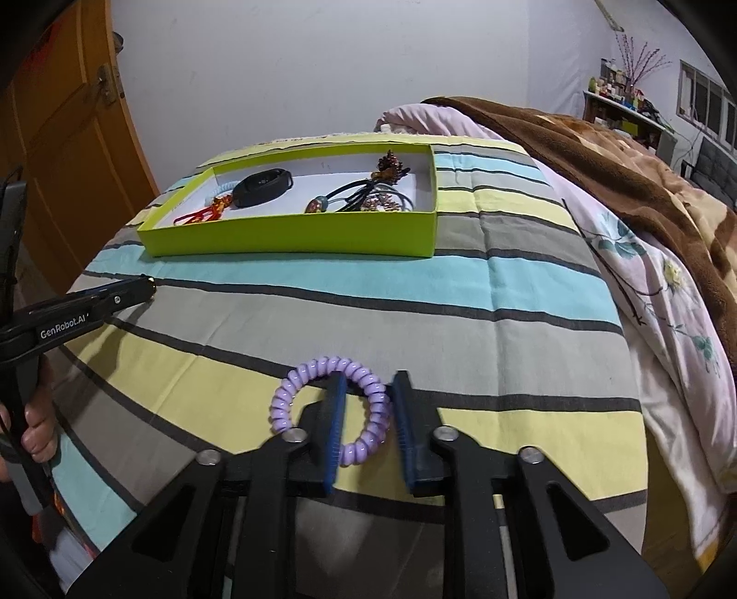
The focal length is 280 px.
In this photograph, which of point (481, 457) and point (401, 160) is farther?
point (401, 160)

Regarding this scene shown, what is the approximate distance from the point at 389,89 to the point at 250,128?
2.235ft

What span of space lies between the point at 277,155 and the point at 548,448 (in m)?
0.359

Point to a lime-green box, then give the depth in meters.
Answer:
(295,240), 0.187 meters

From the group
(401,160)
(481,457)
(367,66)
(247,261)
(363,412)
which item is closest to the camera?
(481,457)

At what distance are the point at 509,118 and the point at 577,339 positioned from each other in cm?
59.7

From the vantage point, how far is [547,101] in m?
1.204

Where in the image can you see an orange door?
(69,138)

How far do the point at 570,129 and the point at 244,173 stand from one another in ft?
2.764

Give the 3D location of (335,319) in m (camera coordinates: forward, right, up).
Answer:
(0.155, -0.017, -0.006)

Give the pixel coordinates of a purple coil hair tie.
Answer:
(377, 408)

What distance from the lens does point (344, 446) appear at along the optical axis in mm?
106

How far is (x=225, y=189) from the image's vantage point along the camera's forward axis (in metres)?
0.303

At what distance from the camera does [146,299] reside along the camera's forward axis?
17.3cm

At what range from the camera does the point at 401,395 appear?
10.2cm

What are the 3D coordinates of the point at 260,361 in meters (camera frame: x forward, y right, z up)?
(0.140, -0.056, -0.028)

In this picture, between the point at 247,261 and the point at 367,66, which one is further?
the point at 367,66

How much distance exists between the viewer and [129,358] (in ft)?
0.483

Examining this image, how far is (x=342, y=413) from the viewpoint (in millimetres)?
105

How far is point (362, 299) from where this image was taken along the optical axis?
0.534 feet
